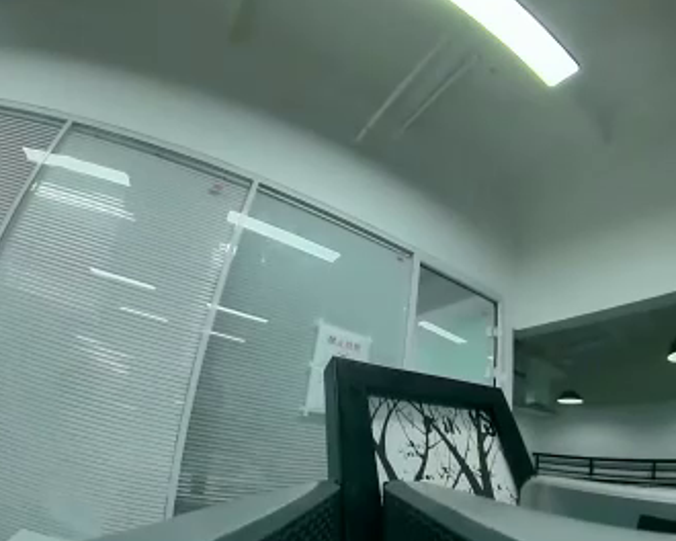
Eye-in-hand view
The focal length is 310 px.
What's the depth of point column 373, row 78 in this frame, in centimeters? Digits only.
240.5

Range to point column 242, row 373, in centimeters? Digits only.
141.5

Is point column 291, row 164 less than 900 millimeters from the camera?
Nope.

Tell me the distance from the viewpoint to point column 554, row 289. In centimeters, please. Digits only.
232.1

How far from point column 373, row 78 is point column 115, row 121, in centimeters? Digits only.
186.3

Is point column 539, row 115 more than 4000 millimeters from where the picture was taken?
Nope.

